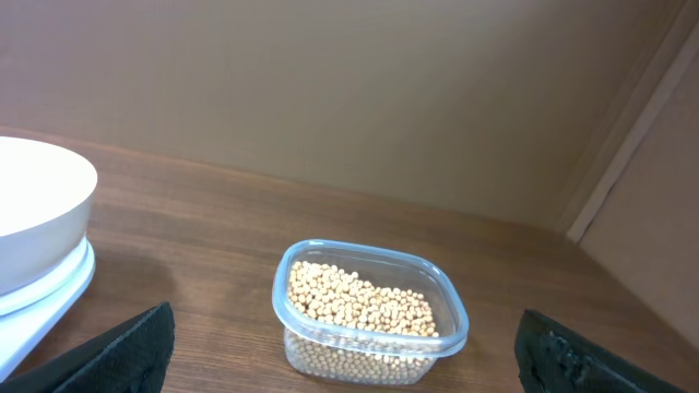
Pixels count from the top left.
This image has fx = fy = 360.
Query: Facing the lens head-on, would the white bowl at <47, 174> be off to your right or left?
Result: Right
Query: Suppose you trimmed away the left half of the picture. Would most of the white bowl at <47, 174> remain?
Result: No
